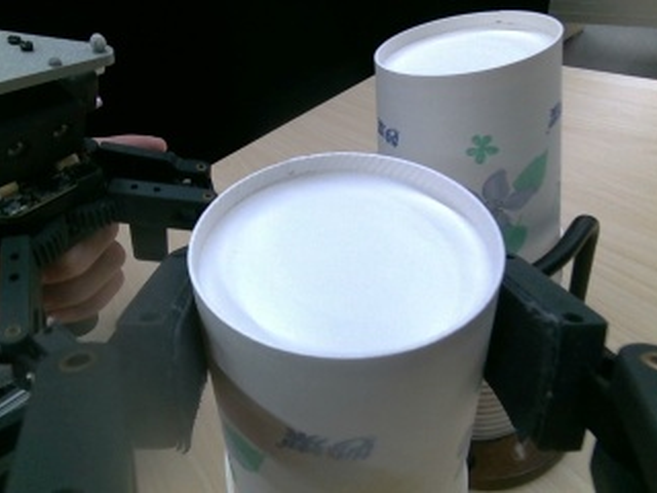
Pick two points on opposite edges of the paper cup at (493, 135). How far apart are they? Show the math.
Actual size ≈ 5.4 cm
Endpoints: (378, 135), (559, 135)
Size in the image = 559 - 378 = 181 px
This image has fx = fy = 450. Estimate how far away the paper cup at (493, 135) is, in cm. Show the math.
Distance from the camera = focal length * actual size / size in the image = 450 * 5.4 / 181 = 13.4 cm
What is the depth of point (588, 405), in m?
0.072
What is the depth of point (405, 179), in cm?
9.0
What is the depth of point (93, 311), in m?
0.236
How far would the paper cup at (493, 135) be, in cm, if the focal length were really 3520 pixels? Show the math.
Distance from the camera = focal length * actual size / size in the image = 3520 * 5.4 / 181 = 105.0 cm
